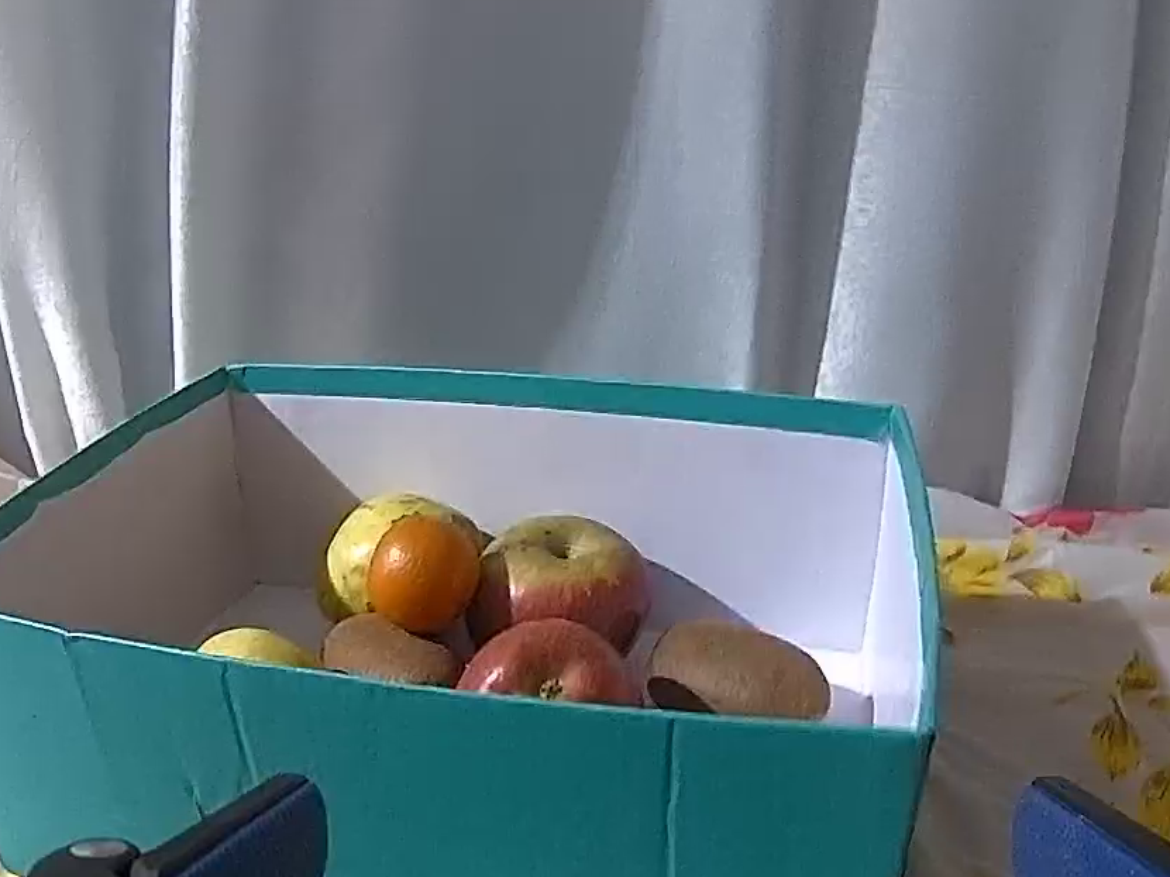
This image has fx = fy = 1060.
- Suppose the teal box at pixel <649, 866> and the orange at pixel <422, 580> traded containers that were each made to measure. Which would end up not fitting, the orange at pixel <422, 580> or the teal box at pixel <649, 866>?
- the teal box
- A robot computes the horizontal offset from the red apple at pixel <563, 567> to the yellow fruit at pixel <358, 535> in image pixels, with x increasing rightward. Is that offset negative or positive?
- negative
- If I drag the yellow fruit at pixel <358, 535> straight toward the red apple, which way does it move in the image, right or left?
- right
